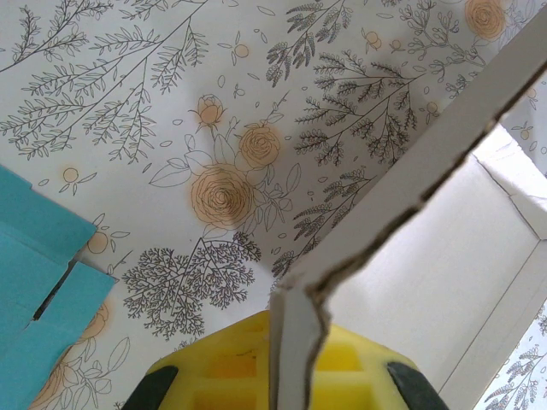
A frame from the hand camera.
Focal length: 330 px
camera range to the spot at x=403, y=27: 25 centimeters
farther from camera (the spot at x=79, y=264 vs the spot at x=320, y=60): the spot at x=320, y=60
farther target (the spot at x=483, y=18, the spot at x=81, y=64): the spot at x=483, y=18
